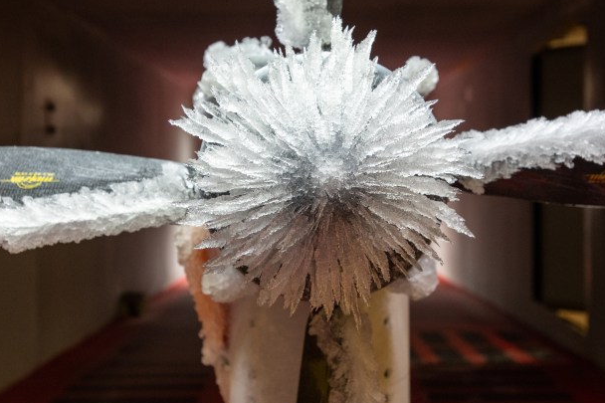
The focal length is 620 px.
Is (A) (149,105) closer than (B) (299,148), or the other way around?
(B) (299,148)

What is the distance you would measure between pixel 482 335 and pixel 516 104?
5.60 ft

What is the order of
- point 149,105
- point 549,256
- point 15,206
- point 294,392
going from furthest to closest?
point 149,105 → point 549,256 → point 294,392 → point 15,206

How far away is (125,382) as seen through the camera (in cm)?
318

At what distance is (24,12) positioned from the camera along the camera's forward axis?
133 inches

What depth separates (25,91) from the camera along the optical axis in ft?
11.2

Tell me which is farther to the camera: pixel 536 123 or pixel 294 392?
pixel 294 392

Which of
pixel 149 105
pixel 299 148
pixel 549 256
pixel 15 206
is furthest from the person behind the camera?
pixel 149 105

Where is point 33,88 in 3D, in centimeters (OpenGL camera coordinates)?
(-150, 63, -352)

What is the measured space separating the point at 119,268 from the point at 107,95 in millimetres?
1317

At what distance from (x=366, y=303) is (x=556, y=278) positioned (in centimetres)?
393

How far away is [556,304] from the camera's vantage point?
413 centimetres

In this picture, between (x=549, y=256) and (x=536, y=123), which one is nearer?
(x=536, y=123)

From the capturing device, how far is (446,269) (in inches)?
262

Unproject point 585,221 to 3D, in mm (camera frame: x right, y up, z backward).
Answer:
(1643, -115, -3541)

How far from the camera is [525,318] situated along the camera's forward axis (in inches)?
173

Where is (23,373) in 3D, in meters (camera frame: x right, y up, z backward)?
(-1.44, -0.89, -3.31)

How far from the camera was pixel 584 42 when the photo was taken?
3723 mm

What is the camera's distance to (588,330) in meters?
3.42

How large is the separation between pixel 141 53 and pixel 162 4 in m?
1.68

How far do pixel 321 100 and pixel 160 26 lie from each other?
389cm

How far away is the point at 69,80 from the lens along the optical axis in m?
4.01

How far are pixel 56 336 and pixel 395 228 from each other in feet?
11.9
